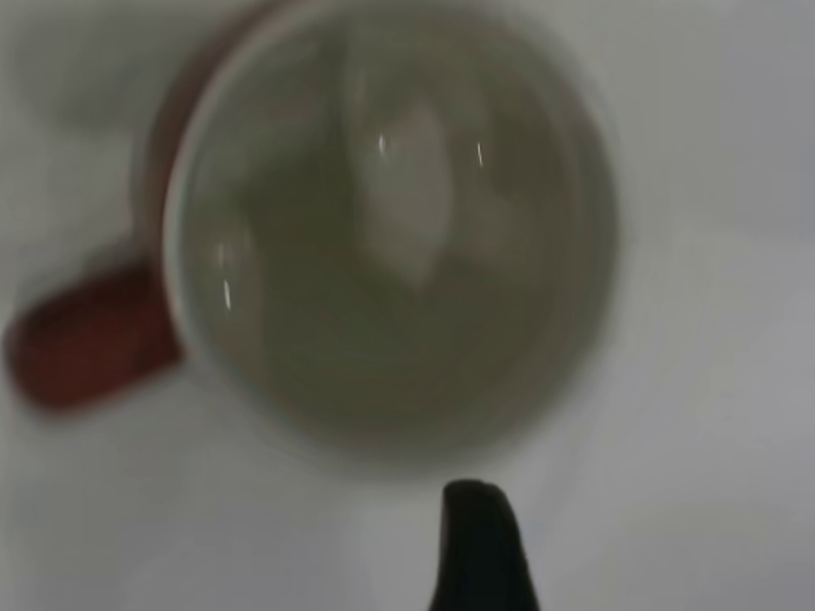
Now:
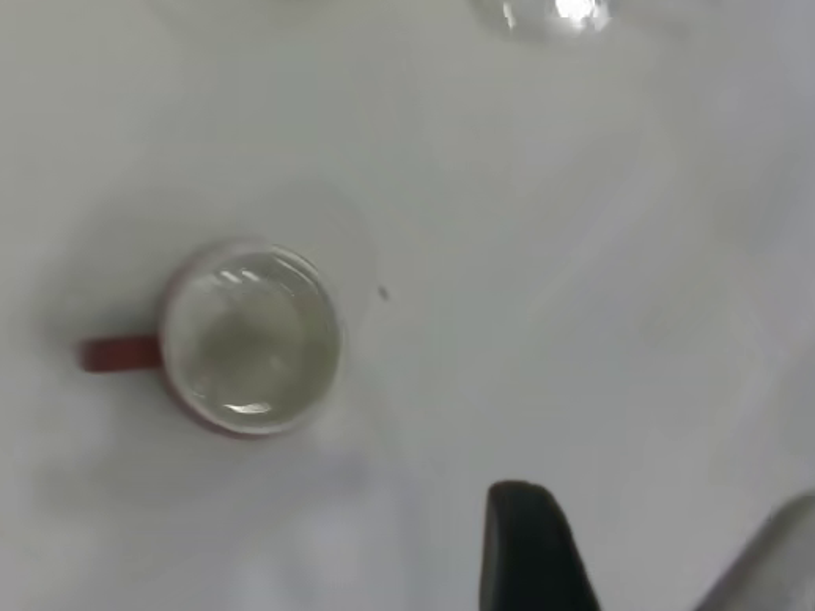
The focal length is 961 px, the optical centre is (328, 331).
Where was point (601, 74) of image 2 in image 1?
out of view
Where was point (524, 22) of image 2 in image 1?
out of view
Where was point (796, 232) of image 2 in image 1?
out of view
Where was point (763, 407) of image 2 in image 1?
out of view
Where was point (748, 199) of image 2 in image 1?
out of view
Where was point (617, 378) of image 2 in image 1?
out of view
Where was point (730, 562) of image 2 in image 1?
out of view
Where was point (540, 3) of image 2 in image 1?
out of view
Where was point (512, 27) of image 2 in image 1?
out of view
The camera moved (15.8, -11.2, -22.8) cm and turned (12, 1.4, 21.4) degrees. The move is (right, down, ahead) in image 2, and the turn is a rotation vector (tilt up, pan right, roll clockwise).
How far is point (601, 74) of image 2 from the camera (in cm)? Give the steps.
In image 1: out of view, so can't triangulate
Depth ~ 56.0 cm
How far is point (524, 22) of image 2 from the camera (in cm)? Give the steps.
In image 1: out of view, so can't triangulate
Depth ~ 55.3 cm
